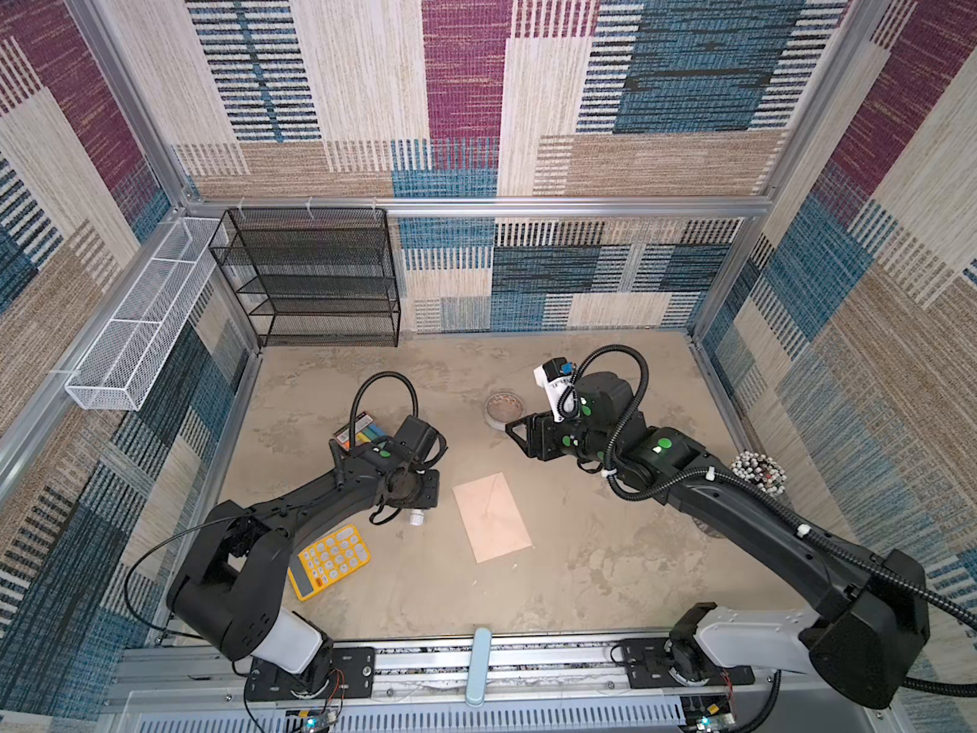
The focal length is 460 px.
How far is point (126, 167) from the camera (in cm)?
80.4
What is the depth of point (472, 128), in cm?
85.2
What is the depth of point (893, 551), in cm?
42.9
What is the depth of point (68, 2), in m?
0.677
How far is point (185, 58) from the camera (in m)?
0.758
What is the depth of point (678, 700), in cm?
72.5
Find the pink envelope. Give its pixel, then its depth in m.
(493, 521), 0.901 m
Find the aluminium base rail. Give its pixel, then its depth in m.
(538, 684), 0.741 m
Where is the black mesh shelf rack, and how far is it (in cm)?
(310, 276), 111.3 cm
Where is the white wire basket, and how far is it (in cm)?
(115, 373), 71.1 cm
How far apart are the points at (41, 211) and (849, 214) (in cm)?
123.1
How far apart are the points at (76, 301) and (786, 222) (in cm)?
126.1
